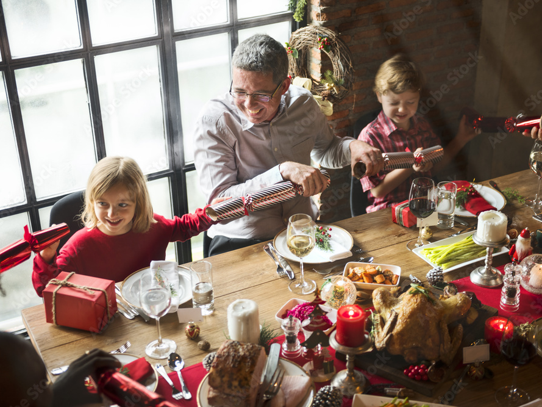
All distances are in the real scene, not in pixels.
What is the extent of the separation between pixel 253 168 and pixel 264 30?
3.18ft

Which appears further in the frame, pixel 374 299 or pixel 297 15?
pixel 297 15

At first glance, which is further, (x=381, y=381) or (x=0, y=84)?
(x=0, y=84)

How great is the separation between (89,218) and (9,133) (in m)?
0.76

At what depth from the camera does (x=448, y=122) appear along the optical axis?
12.2 feet

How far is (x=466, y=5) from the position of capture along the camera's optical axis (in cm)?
342

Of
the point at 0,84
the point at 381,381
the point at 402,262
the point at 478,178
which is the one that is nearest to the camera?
the point at 381,381

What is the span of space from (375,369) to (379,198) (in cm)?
143

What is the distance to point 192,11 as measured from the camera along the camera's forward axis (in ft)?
9.09

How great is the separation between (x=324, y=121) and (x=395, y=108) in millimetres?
395

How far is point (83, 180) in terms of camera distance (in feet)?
9.24

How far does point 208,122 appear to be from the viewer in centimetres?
244

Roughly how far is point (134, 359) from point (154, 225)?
0.76m

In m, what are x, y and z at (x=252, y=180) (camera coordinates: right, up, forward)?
(-0.08, 0.10, 2.35)

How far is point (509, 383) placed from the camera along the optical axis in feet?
4.76

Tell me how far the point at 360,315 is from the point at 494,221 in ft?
2.49

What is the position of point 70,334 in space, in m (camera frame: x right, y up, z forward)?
(-0.63, -0.41, 1.68)

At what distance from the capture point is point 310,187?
6.98 ft

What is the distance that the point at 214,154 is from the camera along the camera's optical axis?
243 centimetres

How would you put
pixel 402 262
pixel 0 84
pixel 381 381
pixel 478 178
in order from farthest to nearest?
pixel 478 178 → pixel 0 84 → pixel 402 262 → pixel 381 381

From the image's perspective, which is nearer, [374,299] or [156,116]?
[374,299]

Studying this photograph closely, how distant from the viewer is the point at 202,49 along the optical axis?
289 centimetres

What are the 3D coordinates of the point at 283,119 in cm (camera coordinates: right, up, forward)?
(6, 40, 255)
